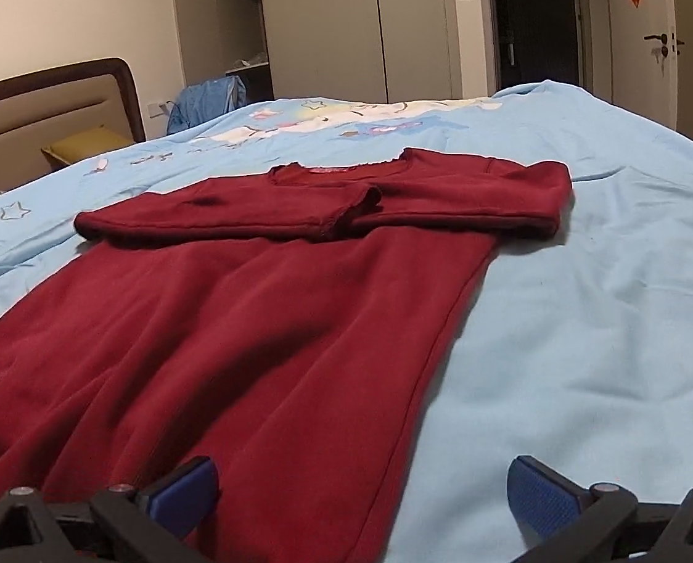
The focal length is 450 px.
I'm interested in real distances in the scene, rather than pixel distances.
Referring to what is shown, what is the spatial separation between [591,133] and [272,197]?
54.4cm

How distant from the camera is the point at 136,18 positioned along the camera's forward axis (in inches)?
92.98

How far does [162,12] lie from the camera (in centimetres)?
253.8

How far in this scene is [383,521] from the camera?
0.438 feet

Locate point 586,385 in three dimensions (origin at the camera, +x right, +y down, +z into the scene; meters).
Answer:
(0.110, 0.044, 0.184)

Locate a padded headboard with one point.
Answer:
[7, 115]

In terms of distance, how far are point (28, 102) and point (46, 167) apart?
1.152 feet

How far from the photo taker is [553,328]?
22.3cm

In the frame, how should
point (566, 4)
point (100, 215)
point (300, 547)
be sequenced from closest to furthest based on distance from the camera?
point (300, 547) < point (100, 215) < point (566, 4)

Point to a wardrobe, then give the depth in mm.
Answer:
(334, 16), 2717 mm

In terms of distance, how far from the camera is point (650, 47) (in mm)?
1705

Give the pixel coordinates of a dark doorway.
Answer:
[537, 16]

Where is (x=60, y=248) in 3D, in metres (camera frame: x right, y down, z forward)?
(-0.347, -0.053, 0.478)

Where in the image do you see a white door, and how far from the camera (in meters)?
(648,35), 1.692 meters

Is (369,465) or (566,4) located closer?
(369,465)

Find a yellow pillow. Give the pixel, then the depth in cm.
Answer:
(87, 146), 177.2 cm

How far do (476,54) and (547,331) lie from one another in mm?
2885

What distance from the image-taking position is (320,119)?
137.4cm

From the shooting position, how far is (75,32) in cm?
197.1

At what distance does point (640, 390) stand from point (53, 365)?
326 millimetres

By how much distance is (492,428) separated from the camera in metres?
0.164
